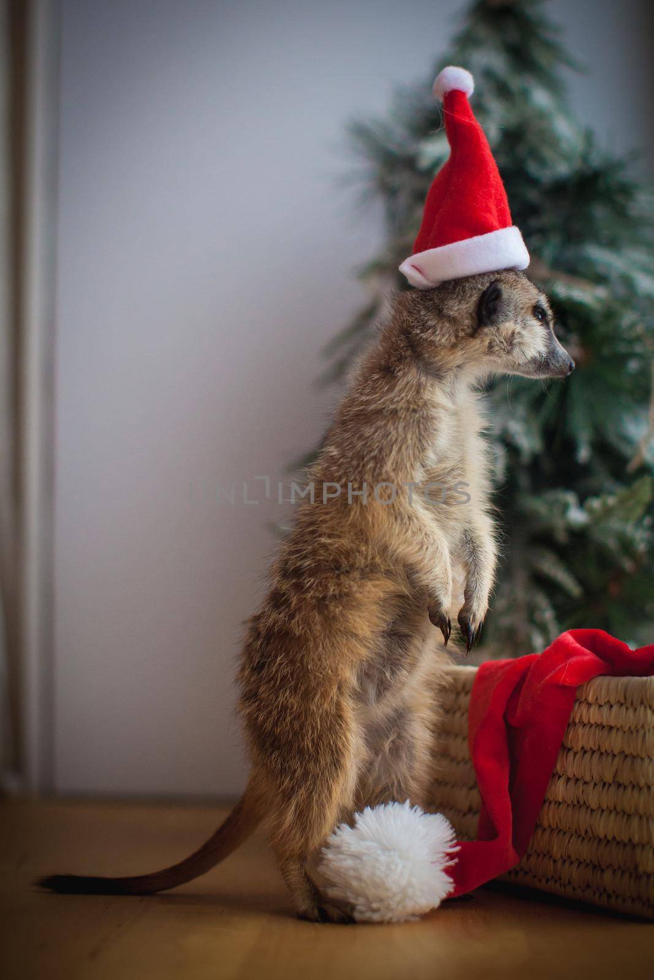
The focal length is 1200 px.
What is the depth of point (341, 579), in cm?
52.0
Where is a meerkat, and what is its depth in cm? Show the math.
Pixel: (374, 580)
Edges: (296, 909), (492, 277)
Apparent size = sqrt((492 - 296)^2 + (909 - 277)^2) = 662 px
Actual size: about 29.4 cm
Depth = focal length * actual size / apparent size = 1200 * 29.4 / 662 = 53.3 cm
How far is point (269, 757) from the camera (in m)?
0.513
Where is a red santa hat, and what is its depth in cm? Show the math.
Pixel: (463, 201)
Edges: (461, 68), (463, 275)
Apparent size = sqrt((463 - 461)^2 + (275 - 68)^2) = 207 px
Actual size: about 9.5 cm
Depth = focal length * actual size / apparent size = 1200 * 9.5 / 207 = 55.1 cm
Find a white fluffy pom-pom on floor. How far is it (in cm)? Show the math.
Pixel: (390, 862)
Edges: (323, 885), (456, 844)
Apparent size = sqrt((456 - 323)^2 + (885 - 844)^2) = 139 px
Actual size: about 5.7 cm
Depth = focal length * actual size / apparent size = 1200 * 5.7 / 139 = 49.2 cm
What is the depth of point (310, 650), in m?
0.510
